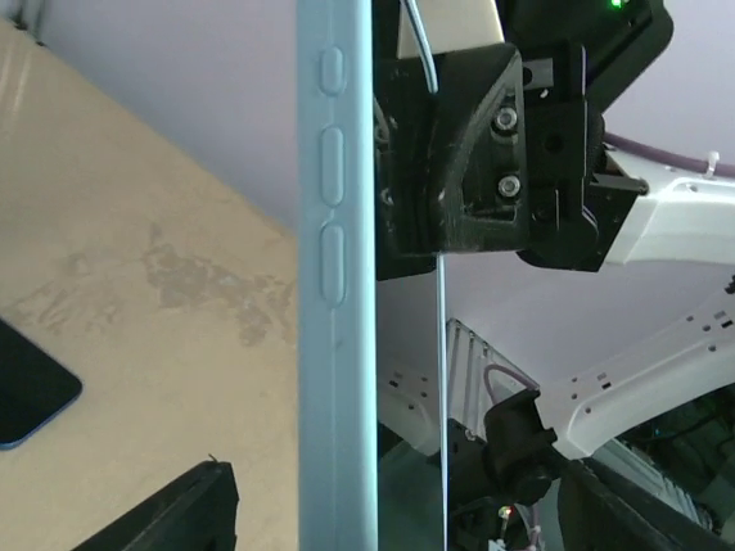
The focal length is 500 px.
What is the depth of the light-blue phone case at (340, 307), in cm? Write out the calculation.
Actual size: about 1.1 cm
Endpoints: (300, 308), (374, 307)
Apparent size = sqrt((374 - 300)^2 + (308 - 307)^2) = 74 px
Depth = focal length * actual size / apparent size = 500 * 1.1 / 74 = 7.4 cm
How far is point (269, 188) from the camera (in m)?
0.733
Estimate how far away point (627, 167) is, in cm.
29.5
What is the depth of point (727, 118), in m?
0.594
